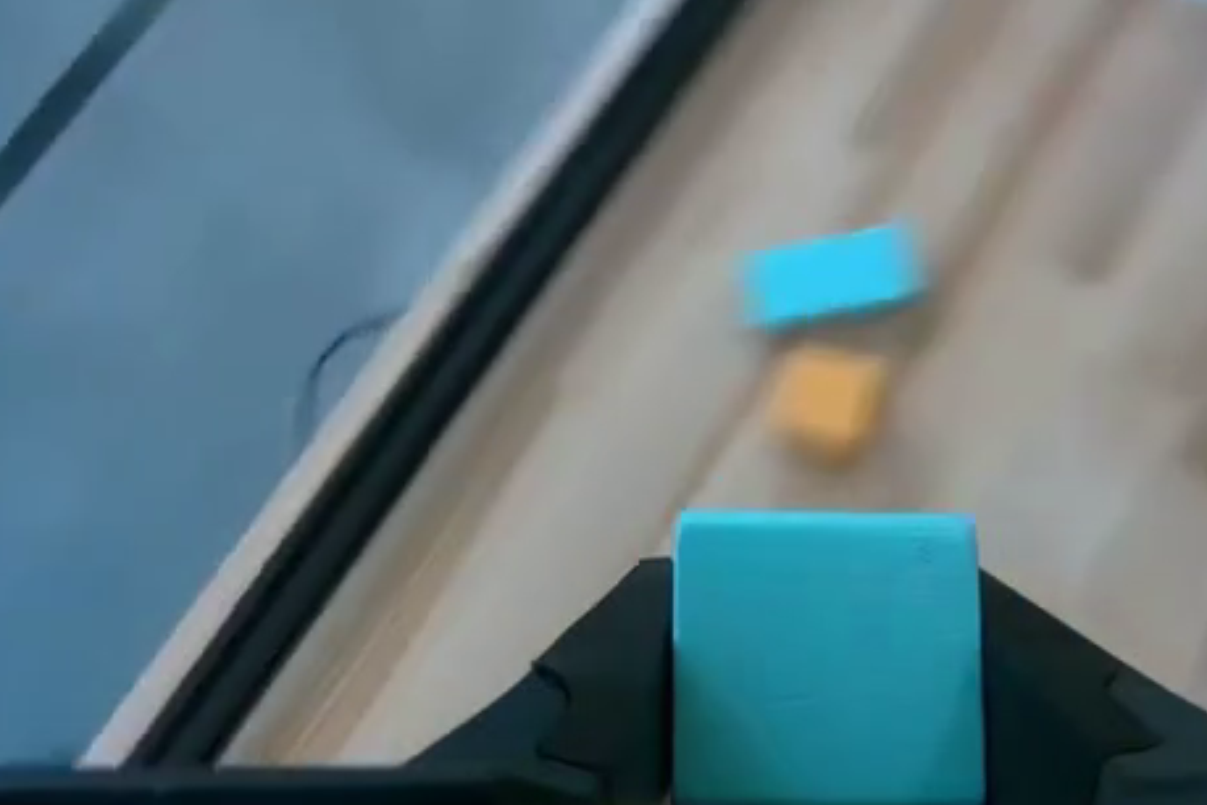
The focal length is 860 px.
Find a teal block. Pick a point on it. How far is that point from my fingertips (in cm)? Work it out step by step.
Where the fingertips would meet: pixel (807, 606), depth ~ 11.0 cm
Teal block: pixel (832, 274), depth ~ 31.7 cm
Forward = object depth - fingertip depth = 31.7 - 11.0 = 20.7 cm
Right of the fingertips ~ 2.8 cm
Down from the fingertips ~ -8.7 cm
Distance = sqrt(forward**2 + right**2 + down**2) = sqrt(20.7**2 + 2.8**2 + (-8.7)**2) = 22.6 cm
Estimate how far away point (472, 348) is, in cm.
33.0
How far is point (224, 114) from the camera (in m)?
1.418
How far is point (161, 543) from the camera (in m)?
1.269
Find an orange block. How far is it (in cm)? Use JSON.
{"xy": [824, 398], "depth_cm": 29.3}
